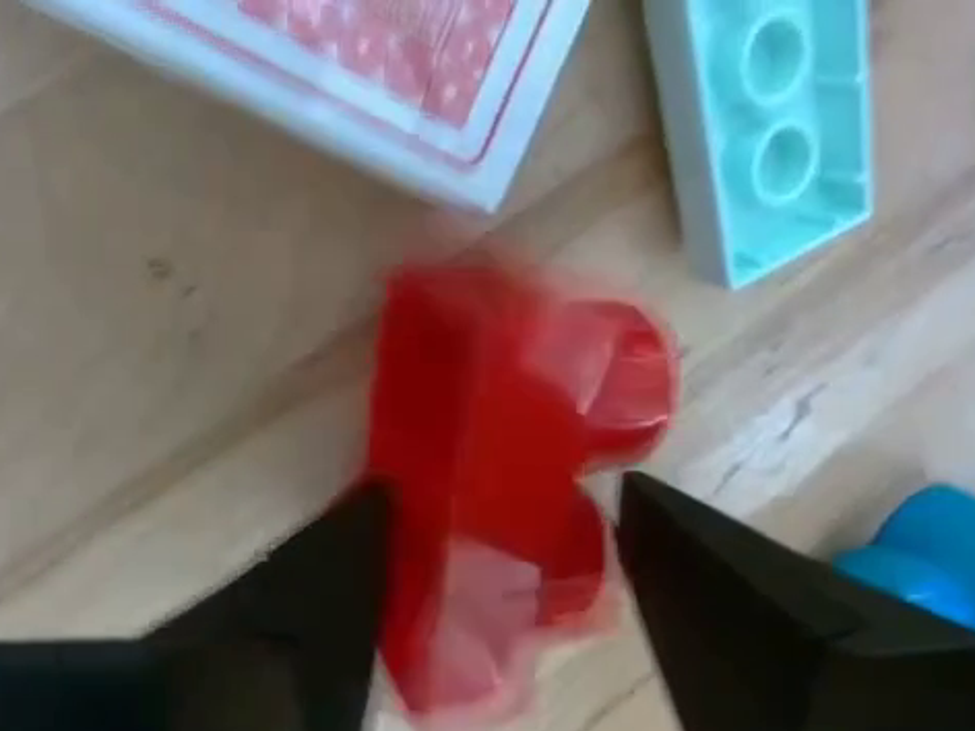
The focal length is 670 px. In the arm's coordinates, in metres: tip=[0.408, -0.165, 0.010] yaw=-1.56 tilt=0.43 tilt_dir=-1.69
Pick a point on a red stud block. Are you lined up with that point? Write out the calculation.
Red stud block: at (486, 432)
Going straight down, the gripper lands at: (503, 494)
Offset right in the picture ≈ -0.011 m
Offset up in the picture ≈ 0.020 m
Picture right, in the arm's axes = (cos(yaw), sin(yaw)) = (cos(-1.56), sin(-1.56)) = (0.011, -1.000)
Picture up, in the arm's axes = (-sin(yaw), cos(yaw)) = (1.000, 0.011)
Move = offset right × picture right + offset up × picture up = -0.011 × (0.011, -1.000) + 0.020 × (1.000, 0.011) = (0.020, 0.011) m
New position = tip + move = (0.408, -0.165) + (0.020, 0.011) = (0.428, -0.154) m
Length of the move = √(0.020² + 0.011²) = 0.023 m
Lined up (within 0.02 m)? 0.023 ≥ 0.02, so no
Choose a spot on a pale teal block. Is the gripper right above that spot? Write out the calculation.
Pale teal block: at (767, 124)
Going straight down, the gripper lands at: (503, 494)
Offset right in the picture ≈ 0.045 m
Offset up in the picture ≈ 0.056 m
Picture right, in the arm's axes = (cos(yaw), sin(yaw)) = (cos(-1.56), sin(-1.56)) = (0.011, -1.000)
Picture up, in the arm's axes = (-sin(yaw), cos(yaw)) = (1.000, 0.011)
Move = offset right × picture right + offset up × picture up = 0.045 × (0.011, -1.000) + 0.056 × (1.000, 0.011) = (0.056, -0.044) m
New position = tip + move = (0.408, -0.165) + (0.056, -0.044) = (0.464, -0.209) m
Length of the move = √(0.056² + (-0.044)²) = 0.071 m
Lined up (within 0.02 m)? 0.071 ≥ 0.02, so no
